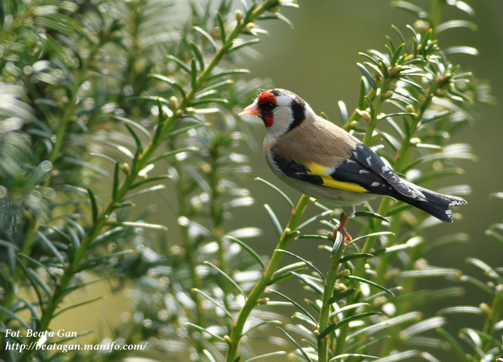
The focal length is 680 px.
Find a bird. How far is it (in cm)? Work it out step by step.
Location: (333, 161)
Opposite edges: (242, 110), (451, 221)
Size in the image = √((451 - 242)² + (221 - 110)²) = 237 px
Physical size ≈ 11.8 cm
Distance from the camera = focal length · physical size / size in the image = 680 · 11.8 / 237 = 33.9 cm
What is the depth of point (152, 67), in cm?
31.2
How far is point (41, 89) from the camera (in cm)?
29.5
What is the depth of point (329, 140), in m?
0.343
